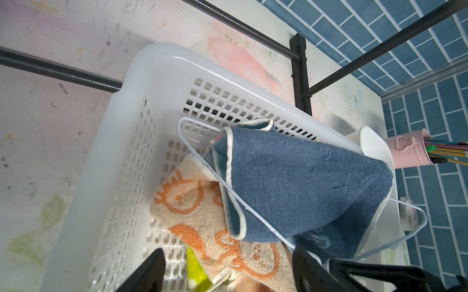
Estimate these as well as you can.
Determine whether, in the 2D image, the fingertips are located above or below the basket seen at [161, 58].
below

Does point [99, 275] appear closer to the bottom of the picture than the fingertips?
yes

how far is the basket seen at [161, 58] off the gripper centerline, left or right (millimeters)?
left 54 millimeters

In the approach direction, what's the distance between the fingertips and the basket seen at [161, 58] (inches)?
3.5 inches

